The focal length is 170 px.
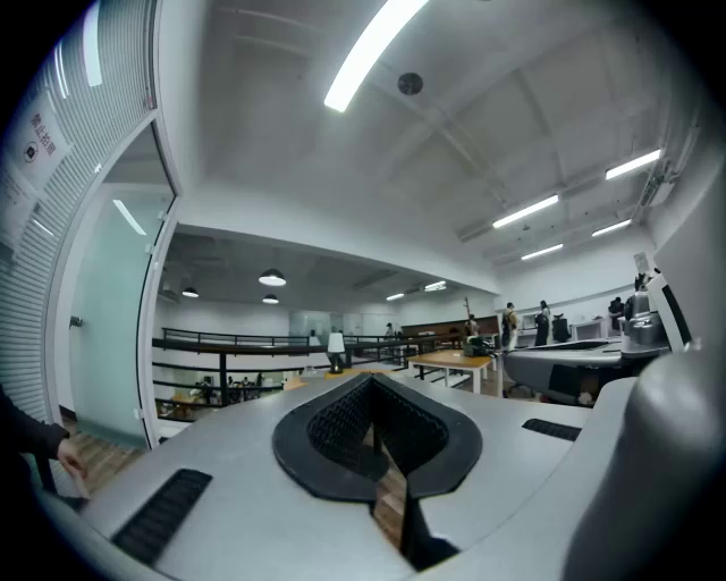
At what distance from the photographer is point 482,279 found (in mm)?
4587

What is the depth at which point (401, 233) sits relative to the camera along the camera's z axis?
297.2 centimetres

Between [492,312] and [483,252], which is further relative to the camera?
[492,312]

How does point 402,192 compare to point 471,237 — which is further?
point 471,237

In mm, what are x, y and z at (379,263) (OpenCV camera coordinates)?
(175, -379, 2598)

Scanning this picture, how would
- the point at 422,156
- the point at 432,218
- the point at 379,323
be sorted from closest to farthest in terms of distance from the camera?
the point at 422,156 → the point at 432,218 → the point at 379,323

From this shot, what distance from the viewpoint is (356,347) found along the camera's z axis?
2060mm

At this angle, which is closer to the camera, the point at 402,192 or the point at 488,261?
the point at 402,192

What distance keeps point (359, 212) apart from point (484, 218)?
332.3cm

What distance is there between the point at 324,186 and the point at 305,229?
0.875m

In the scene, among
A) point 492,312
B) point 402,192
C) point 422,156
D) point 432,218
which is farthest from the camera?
point 492,312

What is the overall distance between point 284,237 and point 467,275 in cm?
417.7

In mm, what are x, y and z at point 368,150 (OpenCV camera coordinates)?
(1, -2196, 2301)

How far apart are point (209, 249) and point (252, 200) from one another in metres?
3.929

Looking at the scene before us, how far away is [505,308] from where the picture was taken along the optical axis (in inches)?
206.32

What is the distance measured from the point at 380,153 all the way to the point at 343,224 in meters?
1.389

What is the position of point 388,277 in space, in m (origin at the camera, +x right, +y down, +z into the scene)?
(0.838, -0.458, 6.968)

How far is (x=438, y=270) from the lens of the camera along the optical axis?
3306mm

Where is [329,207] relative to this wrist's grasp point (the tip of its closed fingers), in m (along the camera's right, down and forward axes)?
(-0.554, -1.215, 2.174)

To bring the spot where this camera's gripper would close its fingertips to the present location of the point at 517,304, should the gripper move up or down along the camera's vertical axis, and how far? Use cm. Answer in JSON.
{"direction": "down", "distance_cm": 50.8}

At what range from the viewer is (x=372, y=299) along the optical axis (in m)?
8.540

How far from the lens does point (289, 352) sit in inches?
64.66

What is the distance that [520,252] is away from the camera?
15.223 ft

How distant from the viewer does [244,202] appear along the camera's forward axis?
1.638 meters

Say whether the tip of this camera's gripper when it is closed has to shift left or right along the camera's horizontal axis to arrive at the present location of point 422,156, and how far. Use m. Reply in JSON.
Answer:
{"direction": "right", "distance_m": 0.893}

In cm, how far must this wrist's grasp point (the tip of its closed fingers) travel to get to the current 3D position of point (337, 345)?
155.6

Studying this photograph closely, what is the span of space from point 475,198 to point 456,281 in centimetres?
190.7
